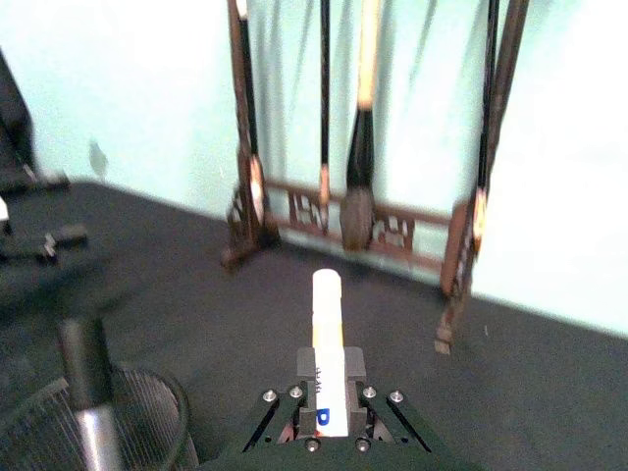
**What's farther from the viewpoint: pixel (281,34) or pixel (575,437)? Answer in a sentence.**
Pixel (281,34) sits farther back.

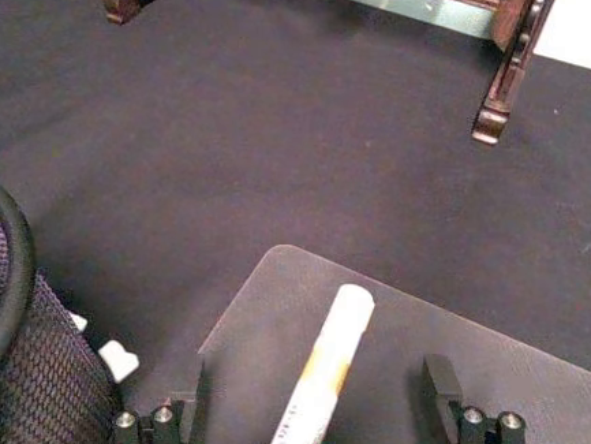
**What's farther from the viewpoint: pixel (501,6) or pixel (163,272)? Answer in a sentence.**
Pixel (501,6) sits farther back.

